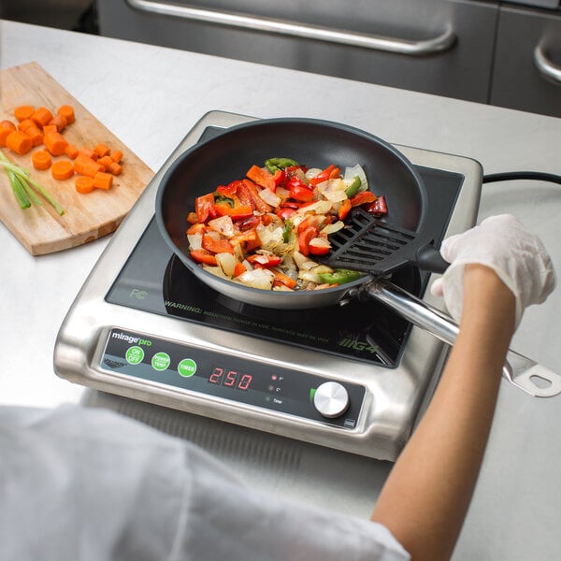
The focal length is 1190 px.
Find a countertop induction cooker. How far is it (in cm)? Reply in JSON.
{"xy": [252, 343], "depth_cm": 114.1}
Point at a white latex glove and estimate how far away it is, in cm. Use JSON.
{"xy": [499, 257], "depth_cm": 100.4}
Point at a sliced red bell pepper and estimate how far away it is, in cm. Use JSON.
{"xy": [234, 210], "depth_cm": 123.3}
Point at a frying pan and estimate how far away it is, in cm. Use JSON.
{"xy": [304, 151], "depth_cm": 130.7}
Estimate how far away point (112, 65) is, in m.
1.60
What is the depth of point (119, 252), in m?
1.24
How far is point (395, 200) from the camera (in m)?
1.25
